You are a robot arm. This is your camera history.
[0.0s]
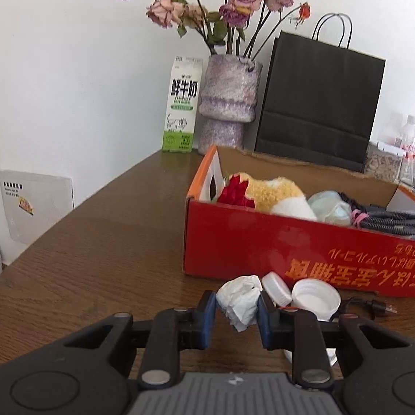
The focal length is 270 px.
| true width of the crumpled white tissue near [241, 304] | 2.1 cm |
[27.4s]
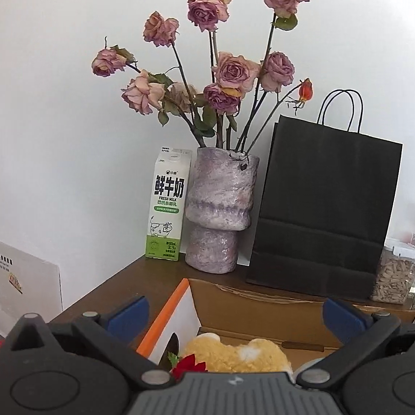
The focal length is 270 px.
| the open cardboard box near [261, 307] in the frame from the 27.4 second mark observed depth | 32.2 cm |
